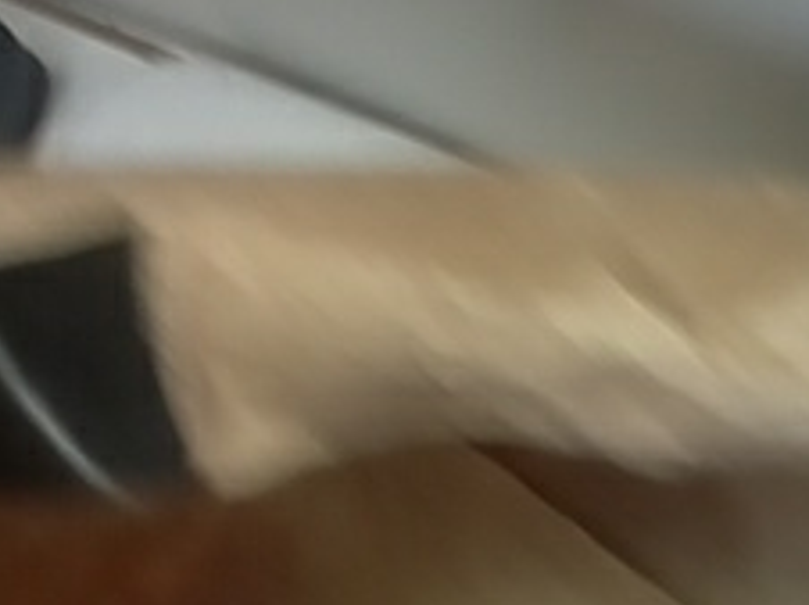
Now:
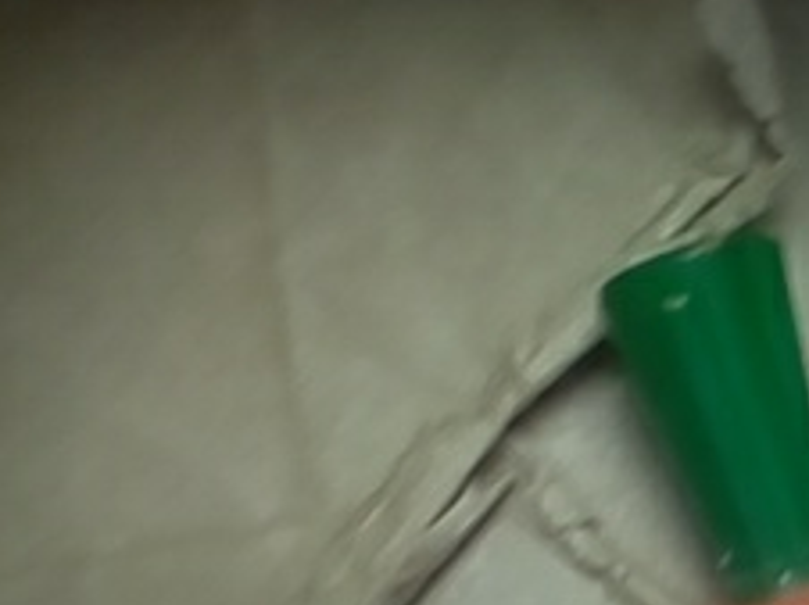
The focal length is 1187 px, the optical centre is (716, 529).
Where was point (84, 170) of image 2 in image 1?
out of view
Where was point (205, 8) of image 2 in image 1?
out of view
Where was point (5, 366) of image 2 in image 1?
out of view
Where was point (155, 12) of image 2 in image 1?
out of view
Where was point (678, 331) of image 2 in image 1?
out of view
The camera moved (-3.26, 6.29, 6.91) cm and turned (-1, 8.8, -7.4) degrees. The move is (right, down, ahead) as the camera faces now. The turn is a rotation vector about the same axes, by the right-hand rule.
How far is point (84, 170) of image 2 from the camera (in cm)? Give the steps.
Same point in image 1: out of view, so can't triangulate
Estimated depth: about 12.4 cm
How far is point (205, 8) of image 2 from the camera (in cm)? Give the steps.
Same point in image 1: out of view, so can't triangulate
Estimated depth: about 12.6 cm
